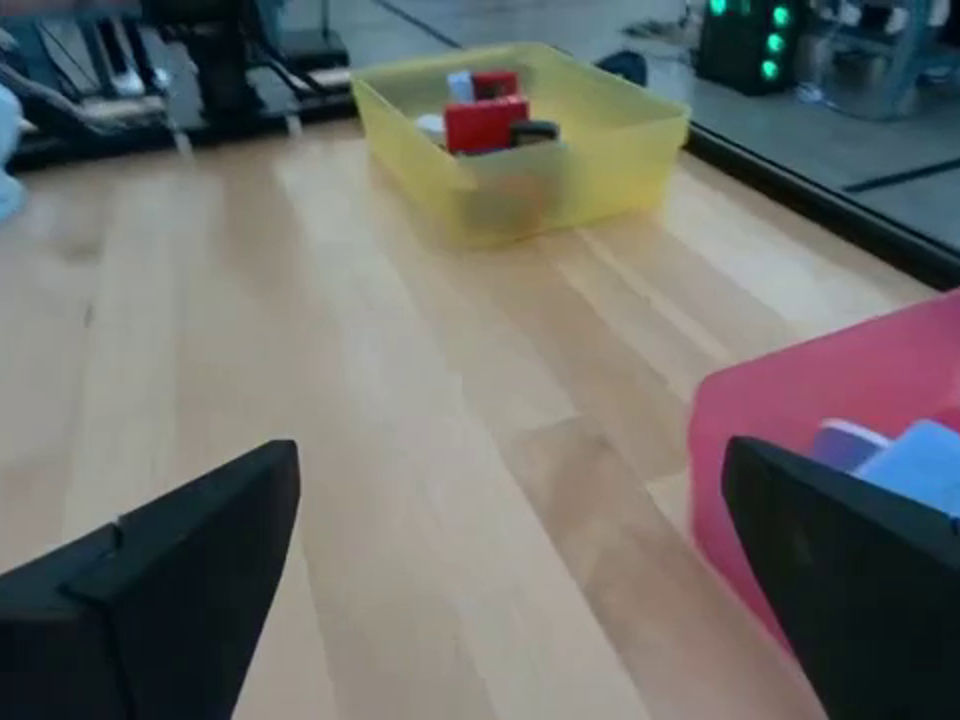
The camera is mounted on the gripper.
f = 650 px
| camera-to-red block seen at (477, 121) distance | 474 millimeters |
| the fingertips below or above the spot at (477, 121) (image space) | below |
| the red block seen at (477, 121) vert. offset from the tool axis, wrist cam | 52 millimeters up |
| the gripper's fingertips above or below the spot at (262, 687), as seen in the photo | above |
